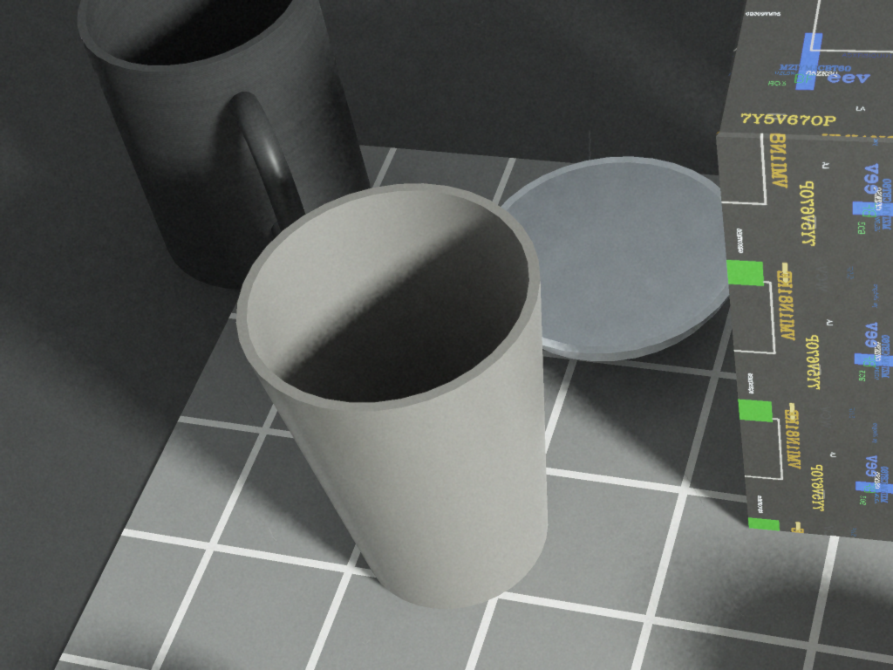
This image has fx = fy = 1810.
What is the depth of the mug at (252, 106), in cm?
63.6
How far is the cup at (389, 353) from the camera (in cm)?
56.9
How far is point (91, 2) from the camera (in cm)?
62.9
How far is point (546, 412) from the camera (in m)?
0.607
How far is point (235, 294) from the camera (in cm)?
67.1
